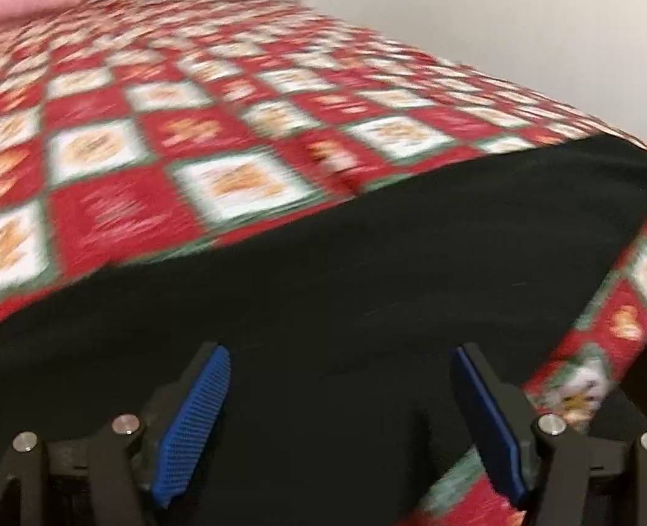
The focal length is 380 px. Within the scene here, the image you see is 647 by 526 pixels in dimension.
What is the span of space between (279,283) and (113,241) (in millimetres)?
109

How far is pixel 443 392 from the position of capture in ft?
0.538

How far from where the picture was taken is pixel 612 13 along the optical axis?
3.090ft

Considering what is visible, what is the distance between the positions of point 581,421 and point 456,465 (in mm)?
108

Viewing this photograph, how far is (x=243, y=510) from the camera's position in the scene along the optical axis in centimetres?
11.2

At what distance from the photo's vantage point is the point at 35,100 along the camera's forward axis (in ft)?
1.025

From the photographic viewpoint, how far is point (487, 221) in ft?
0.823

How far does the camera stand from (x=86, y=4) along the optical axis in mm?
950

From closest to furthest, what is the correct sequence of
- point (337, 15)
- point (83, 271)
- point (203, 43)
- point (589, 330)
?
1. point (83, 271)
2. point (589, 330)
3. point (203, 43)
4. point (337, 15)

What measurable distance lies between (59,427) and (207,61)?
1.747ft

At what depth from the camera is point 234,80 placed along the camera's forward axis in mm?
436

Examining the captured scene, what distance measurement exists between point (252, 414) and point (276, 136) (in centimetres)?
26.3

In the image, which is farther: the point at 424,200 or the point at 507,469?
the point at 424,200

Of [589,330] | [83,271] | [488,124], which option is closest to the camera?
[83,271]

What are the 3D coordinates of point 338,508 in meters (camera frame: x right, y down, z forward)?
(0.005, 0.093, 0.121)

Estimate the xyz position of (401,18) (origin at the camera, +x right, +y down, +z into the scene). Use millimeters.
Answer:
(425, -1365, 1767)

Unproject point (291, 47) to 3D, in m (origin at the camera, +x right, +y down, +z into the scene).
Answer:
(-0.064, -0.401, 0.627)

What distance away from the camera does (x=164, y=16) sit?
2.560 feet

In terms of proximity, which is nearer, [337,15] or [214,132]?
[214,132]

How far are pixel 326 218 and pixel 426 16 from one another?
1.972m

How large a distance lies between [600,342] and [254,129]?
1.117ft

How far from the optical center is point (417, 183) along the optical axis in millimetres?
263

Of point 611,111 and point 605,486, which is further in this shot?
point 611,111
